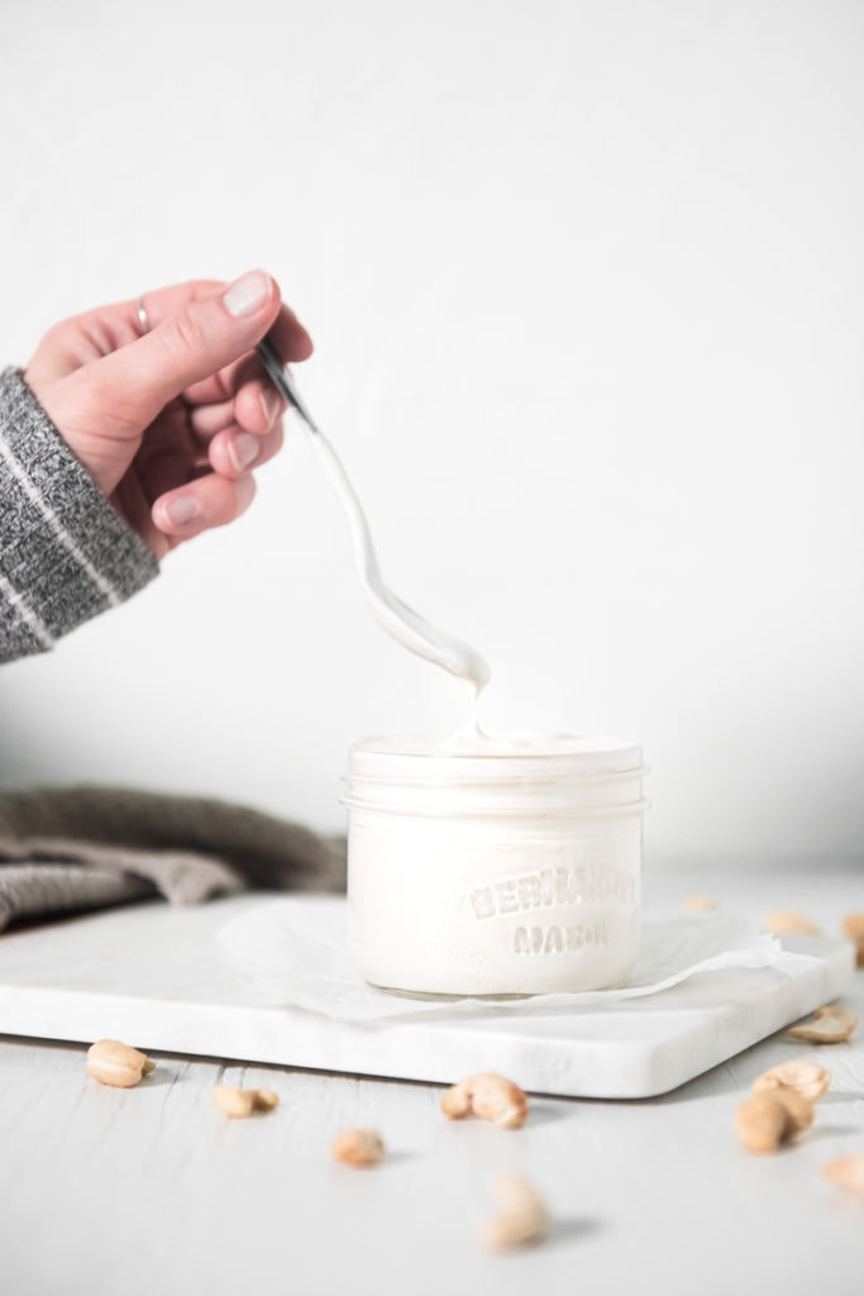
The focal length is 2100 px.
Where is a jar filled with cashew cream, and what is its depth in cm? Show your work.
Location: (493, 863)
Endpoints: (348, 868), (639, 861)
Size in pixels = √((639 - 348)² + (868 - 861)²) = 291 px
Actual size ≈ 8.3 cm
Distance = focal length · actual size / size in pixels = 2100 · 8.3 / 291 = 59.9 cm
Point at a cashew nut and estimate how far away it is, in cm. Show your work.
Location: (487, 1100)
Endpoints: (444, 1095), (528, 1105)
Size in pixels = √((528 - 444)² + (1105 - 1095)²) = 85 px
Actual size ≈ 2.2 cm
Distance = focal length · actual size / size in pixels = 2100 · 2.2 / 85 = 54.4 cm
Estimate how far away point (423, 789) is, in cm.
60.3
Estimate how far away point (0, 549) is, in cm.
72.3
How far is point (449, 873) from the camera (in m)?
0.598
